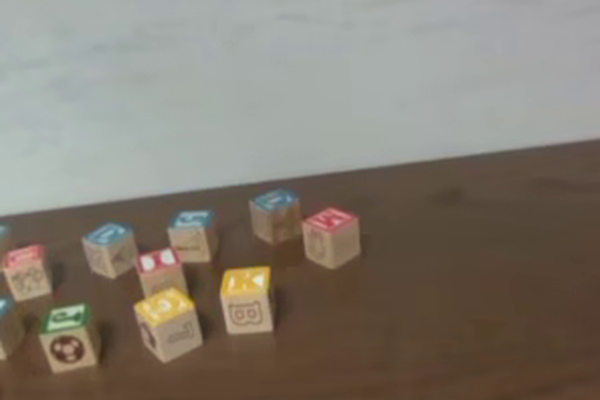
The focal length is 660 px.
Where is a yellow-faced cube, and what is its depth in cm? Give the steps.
Pixel: (247, 281)
Edge pixels: (244, 270), (250, 332)
Size in the image = √((250 − 244)² + (332 − 270)²) = 62 px
True size ≈ 4.0 cm
Distance = focal length × true size ÷ size in the image = 660 × 4.0 ÷ 62 = 42.6 cm
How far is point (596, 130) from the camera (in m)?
0.571
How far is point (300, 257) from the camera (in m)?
0.491
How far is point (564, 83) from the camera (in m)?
0.553
